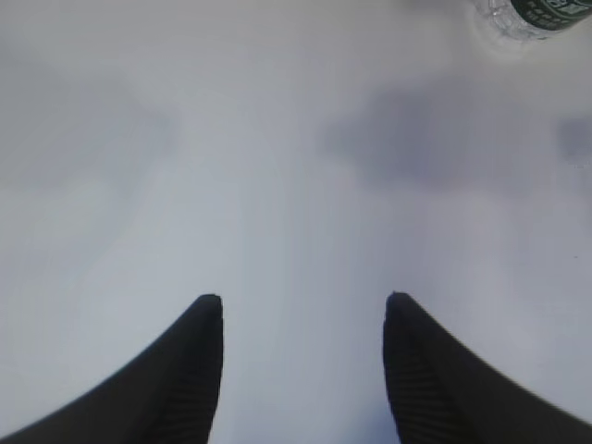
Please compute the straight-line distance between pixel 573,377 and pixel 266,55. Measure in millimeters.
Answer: 304 millimeters
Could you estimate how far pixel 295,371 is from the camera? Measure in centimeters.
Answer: 30.4 centimeters
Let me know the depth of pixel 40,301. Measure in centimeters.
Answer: 29.4 centimeters
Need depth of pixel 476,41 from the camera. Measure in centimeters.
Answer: 31.0 centimeters
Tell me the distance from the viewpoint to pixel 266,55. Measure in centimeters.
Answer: 30.2 centimeters
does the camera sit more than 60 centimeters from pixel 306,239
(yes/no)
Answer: no
